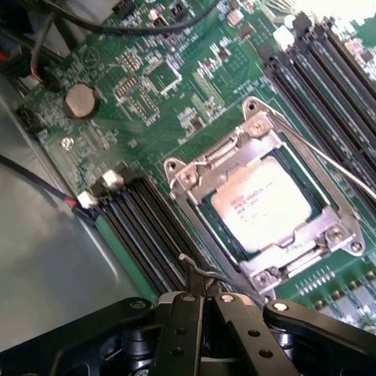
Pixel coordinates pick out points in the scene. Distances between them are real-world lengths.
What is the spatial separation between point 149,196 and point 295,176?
0.270 ft

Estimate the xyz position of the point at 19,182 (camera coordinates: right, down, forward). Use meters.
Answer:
(-0.091, -0.003, 0.162)

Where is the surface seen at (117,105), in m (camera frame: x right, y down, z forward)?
(-0.043, -0.050, 0.186)

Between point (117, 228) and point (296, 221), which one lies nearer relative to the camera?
point (296, 221)

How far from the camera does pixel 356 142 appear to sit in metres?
0.159

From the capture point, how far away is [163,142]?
18.2 centimetres

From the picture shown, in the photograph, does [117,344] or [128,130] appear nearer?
[117,344]

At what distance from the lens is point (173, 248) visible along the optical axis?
181 millimetres

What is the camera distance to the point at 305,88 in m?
0.162

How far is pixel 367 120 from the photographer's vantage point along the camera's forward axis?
158 mm

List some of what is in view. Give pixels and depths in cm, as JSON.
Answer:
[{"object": "cpu", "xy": [270, 205], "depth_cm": 16.5}, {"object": "coin cell battery", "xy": [80, 99], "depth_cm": 18.5}]

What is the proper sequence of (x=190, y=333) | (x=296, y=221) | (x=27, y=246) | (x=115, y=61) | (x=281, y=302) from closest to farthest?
1. (x=190, y=333)
2. (x=281, y=302)
3. (x=27, y=246)
4. (x=296, y=221)
5. (x=115, y=61)

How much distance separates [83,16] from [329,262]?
21.4 centimetres

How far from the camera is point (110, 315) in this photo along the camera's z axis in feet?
0.310

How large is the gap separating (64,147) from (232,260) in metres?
0.125

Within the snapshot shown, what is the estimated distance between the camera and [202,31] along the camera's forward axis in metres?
0.174

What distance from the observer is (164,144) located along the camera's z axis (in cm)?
18.2

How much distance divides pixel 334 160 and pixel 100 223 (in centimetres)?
13.7
